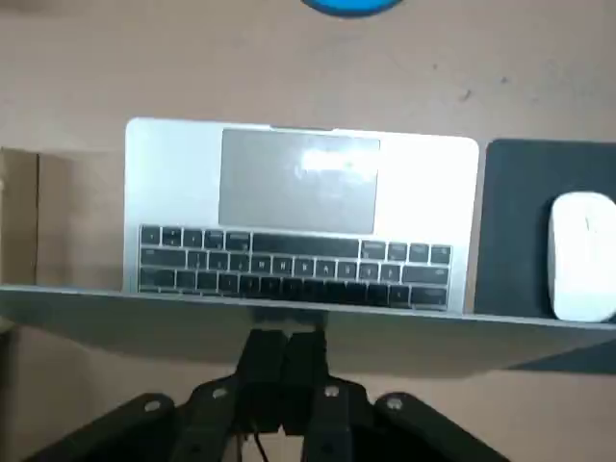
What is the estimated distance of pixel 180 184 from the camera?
1.073 ft

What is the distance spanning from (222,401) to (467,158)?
0.969 ft

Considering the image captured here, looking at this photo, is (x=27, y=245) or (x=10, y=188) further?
(x=27, y=245)

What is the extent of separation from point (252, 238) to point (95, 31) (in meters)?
0.228

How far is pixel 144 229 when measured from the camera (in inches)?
13.04

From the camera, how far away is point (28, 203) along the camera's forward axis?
0.324m

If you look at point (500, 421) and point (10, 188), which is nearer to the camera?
point (10, 188)

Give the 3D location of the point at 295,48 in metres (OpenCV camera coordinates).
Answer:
(-0.014, -0.162, 0.321)

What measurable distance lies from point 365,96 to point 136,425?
0.301 meters

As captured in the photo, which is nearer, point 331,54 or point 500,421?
point 331,54

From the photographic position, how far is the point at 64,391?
349 mm

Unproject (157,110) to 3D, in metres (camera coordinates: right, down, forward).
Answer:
(-0.136, -0.110, 0.327)

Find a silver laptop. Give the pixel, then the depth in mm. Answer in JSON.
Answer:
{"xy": [299, 192], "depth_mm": 325}

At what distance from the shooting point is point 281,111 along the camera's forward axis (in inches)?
12.81

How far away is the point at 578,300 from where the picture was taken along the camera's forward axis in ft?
1.026

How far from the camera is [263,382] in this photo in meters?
0.109

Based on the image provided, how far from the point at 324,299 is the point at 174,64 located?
0.246 metres

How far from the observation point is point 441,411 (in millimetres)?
343
